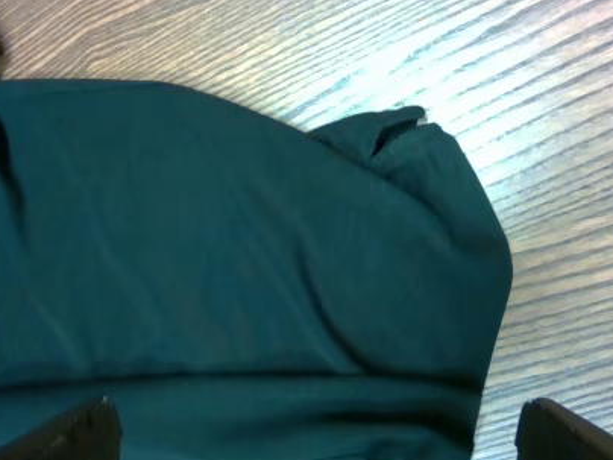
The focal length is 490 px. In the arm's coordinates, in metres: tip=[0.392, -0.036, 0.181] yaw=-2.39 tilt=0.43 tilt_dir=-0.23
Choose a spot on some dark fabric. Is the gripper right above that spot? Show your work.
Dark fabric: at (232, 269)
Spot straight below the gripper: (401, 282)
Gap right in the picture ≈ -0.103 m
Gap up in the picture ≈ 0.002 m
Picture right, in the arm's axes = (cos(yaw), sin(yaw)) = (cos(-2.39), sin(-2.39)) = (-0.731, -0.683)
Picture up, in the arm's axes = (-sin(yaw), cos(yaw)) = (0.683, -0.731)
Move = gap right × picture right + gap up × picture up = -0.103 × (-0.731, -0.683) + 0.002 × (0.683, -0.731) = (0.077, 0.069) m
Target = tip + move = (0.392, -0.036) + (0.077, 0.069) = (0.469, 0.033) m
Distance to move = √(0.077² + 0.069²) = 0.103 m
Lined up (within 0.02 m)? 0.103 ≥ 0.02, so no
